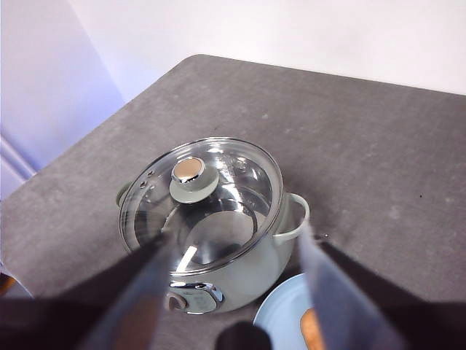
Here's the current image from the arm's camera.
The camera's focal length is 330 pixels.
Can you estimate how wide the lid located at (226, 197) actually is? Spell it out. twenty-three centimetres
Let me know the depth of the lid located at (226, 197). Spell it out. fifty-seven centimetres
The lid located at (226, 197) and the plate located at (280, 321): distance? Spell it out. twenty-two centimetres
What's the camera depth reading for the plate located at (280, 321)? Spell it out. forty-five centimetres
